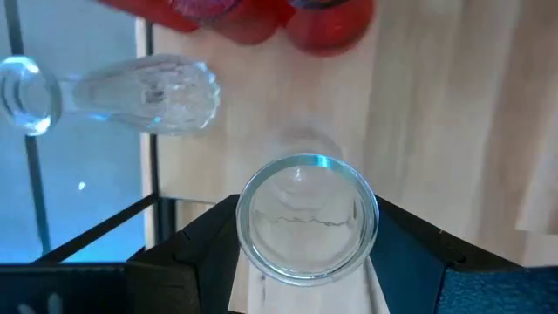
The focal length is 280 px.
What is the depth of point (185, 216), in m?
0.34
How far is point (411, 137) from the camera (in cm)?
27.4
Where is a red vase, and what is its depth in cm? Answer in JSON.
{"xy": [324, 23], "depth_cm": 17.2}
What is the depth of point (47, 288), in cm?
3.5
